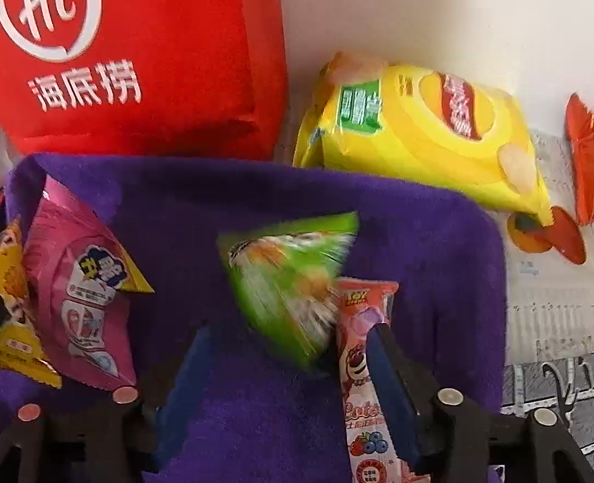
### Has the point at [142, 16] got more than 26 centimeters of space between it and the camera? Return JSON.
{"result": false}

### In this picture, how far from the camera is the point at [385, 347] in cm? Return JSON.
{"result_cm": 9.7}

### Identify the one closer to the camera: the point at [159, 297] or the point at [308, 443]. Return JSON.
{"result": "point at [308, 443]"}

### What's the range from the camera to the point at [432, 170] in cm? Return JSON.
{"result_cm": 19.3}

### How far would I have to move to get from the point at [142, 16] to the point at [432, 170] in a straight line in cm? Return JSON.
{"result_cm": 18.1}

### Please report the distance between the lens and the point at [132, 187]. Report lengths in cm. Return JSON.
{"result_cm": 20.9}

